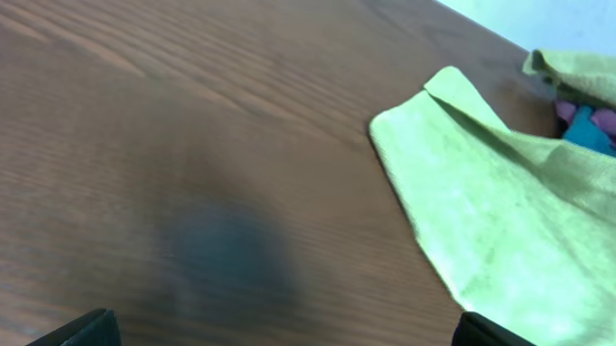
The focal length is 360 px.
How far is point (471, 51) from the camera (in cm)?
49.8
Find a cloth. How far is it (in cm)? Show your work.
Location: (594, 78)
Edge pixels: (577, 103), (592, 54)
Apparent size = sqrt((592 - 577)^2 + (103 - 54)^2) = 51 px
Real size ≈ 6.5 cm
Depth = focal length * real size / apparent size = 360 * 6.5 / 51 = 45.9 cm
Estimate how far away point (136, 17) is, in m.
0.28
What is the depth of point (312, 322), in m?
0.22
